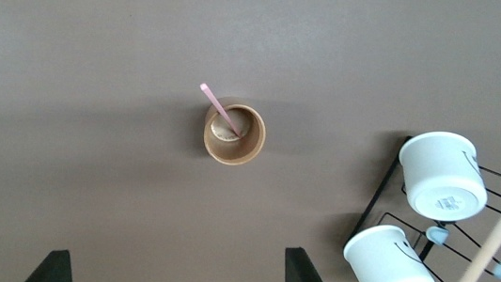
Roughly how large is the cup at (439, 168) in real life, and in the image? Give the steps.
Real span ~ 11.8 cm
Edges: (431, 133), (453, 220)
Span in pixels = sqrt((453 - 431)**2 + (220 - 133)**2) = 90 px
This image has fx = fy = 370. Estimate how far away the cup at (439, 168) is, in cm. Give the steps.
Distance = focal length * real span / span in pixels = 370 * 11.8 / 90 = 48.5 cm
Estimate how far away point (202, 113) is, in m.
0.594
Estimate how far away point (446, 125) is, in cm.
58.9
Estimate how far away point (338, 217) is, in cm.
61.9
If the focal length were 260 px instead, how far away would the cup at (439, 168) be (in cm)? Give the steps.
Distance = focal length * real span / span in pixels = 260 * 11.8 / 90 = 34.1 cm
